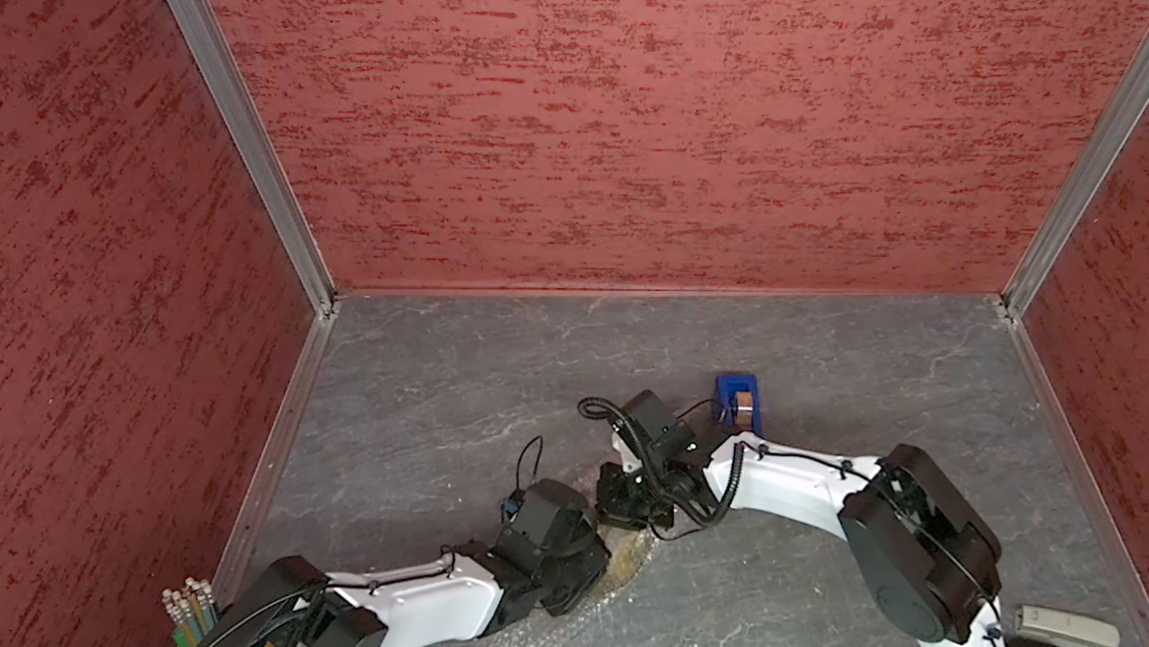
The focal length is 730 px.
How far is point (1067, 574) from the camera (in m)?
0.93
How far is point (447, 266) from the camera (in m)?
1.23
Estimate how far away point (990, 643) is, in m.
0.59
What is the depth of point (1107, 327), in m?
1.04
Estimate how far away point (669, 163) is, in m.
1.05
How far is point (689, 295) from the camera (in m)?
1.24
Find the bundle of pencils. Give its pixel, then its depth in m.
(193, 608), 0.718 m
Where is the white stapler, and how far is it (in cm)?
(1086, 634), 84.3 cm
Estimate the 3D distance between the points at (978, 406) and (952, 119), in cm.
42.2
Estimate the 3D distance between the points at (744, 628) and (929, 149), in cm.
71.4
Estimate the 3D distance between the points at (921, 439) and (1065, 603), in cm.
26.7
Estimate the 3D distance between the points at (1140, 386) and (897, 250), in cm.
39.6
